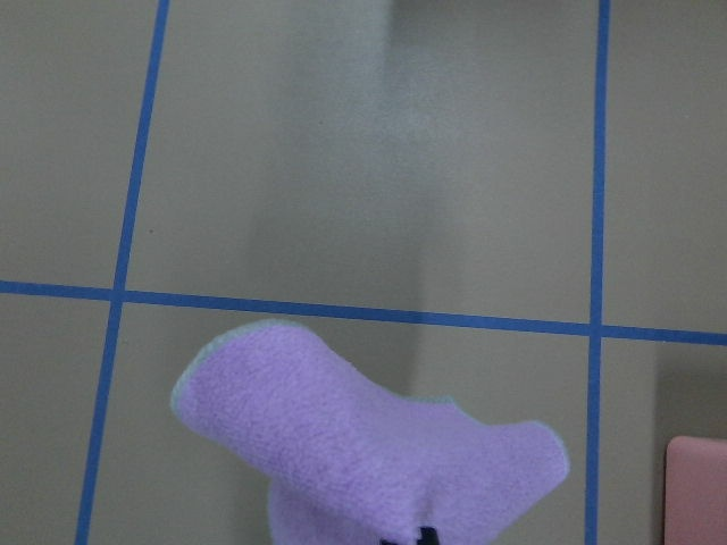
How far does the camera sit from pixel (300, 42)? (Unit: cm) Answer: 47.3 centimeters
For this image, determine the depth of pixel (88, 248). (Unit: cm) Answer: 44.8 centimeters
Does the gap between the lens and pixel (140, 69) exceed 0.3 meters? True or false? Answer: true
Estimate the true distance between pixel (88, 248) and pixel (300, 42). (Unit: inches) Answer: 10.2 inches
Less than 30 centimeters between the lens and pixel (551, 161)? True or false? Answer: false
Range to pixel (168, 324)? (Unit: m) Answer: 0.439 meters
